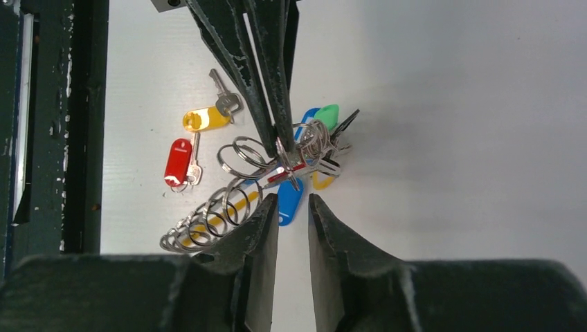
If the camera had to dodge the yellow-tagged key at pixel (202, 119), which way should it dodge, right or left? Right.
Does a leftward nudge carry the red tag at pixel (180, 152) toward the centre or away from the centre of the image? Away from the centre.
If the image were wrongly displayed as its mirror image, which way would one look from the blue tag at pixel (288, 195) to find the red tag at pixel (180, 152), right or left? Right.
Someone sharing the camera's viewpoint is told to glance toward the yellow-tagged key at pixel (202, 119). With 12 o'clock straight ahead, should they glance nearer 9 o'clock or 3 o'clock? 9 o'clock.
